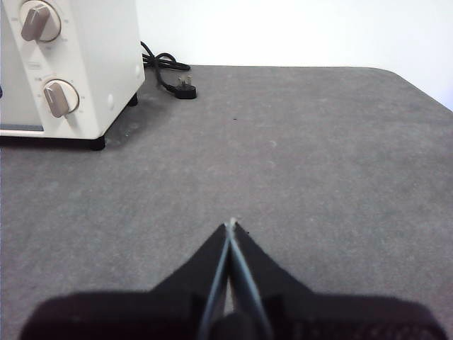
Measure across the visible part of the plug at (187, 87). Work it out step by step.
Real size ~ 3.4 cm
Endpoints: (175, 87), (195, 87)
Size in pixels = 195 - 175 = 20 px
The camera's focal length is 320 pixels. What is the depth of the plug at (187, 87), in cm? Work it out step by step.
Distance = focal length * real size / size in pixels = 320 * 3.4 / 20 = 54.4 cm
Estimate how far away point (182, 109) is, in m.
0.516
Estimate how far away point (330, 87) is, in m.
0.622
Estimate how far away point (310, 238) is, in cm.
28.8
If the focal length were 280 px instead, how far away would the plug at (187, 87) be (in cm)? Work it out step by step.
Distance = focal length * real size / size in pixels = 280 * 3.4 / 20 = 47.6 cm
